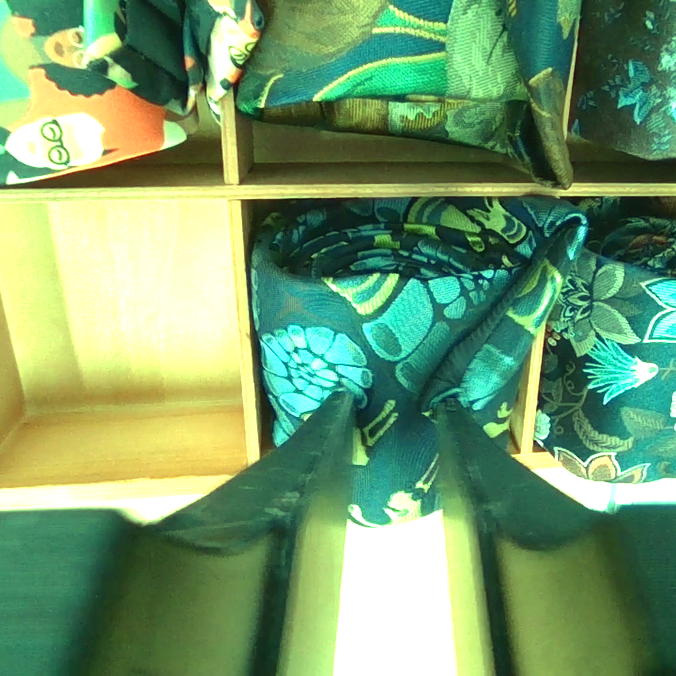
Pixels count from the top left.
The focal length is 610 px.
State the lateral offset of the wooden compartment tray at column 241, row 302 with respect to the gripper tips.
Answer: Left by 0.040 m.
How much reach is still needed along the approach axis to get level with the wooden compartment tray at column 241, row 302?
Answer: Roughly 0.027 m.
